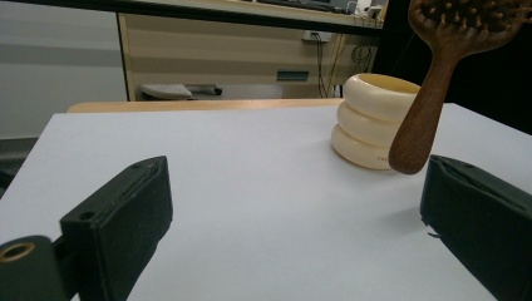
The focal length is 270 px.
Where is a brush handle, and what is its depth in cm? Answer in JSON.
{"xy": [410, 147], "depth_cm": 22.3}
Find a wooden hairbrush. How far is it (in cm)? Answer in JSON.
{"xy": [464, 28], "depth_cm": 21.1}
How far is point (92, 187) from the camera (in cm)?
25.0
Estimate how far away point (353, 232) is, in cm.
24.2
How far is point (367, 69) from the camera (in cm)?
179.7
